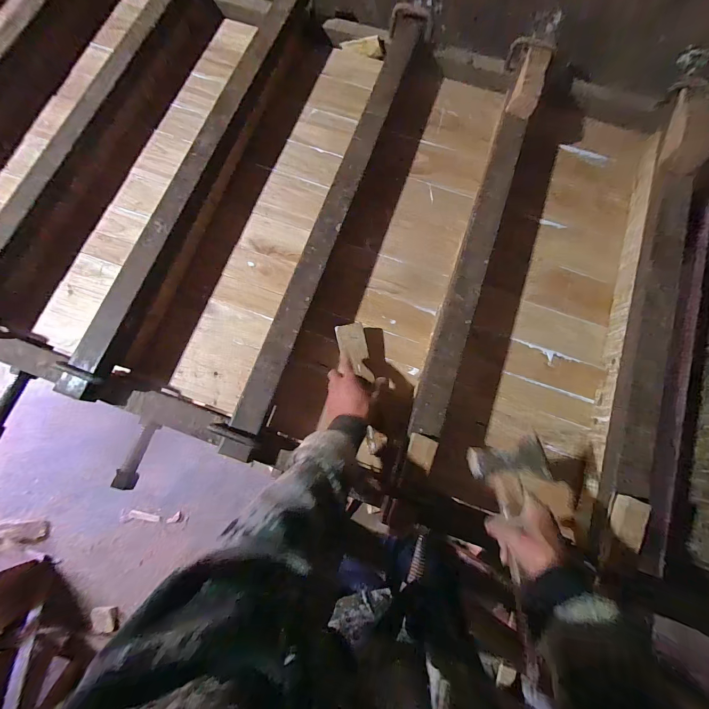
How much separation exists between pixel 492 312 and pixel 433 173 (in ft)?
1.228

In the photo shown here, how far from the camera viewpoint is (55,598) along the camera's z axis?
1287 mm

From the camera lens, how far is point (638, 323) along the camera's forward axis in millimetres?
619

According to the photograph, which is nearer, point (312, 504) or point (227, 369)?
point (312, 504)

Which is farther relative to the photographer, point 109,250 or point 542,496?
point 109,250

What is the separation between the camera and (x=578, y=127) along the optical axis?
795 mm

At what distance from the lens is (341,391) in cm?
57.7

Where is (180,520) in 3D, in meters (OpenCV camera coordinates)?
(-0.730, 0.696, 1.348)

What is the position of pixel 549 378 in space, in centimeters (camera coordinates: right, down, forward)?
(41.7, 5.1, 68.6)

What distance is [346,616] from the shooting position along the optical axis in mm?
559

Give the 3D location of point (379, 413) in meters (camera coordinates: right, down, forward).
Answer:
(0.051, 0.122, 0.660)

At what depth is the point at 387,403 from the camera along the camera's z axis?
662 millimetres

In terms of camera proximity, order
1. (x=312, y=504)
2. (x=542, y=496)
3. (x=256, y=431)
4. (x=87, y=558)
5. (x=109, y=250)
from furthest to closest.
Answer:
(x=87, y=558) → (x=109, y=250) → (x=542, y=496) → (x=256, y=431) → (x=312, y=504)

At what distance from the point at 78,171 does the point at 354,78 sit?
73.6 cm

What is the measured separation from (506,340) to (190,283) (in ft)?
2.411

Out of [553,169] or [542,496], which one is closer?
[542,496]

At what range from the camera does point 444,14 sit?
85.4 centimetres

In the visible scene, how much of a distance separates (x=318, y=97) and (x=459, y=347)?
0.762 m

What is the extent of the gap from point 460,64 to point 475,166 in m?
0.290

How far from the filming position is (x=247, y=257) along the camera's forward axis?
743mm

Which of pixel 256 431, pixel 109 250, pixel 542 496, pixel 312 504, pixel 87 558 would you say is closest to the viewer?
pixel 312 504

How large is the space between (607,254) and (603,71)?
1.891 ft

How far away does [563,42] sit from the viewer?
0.837m
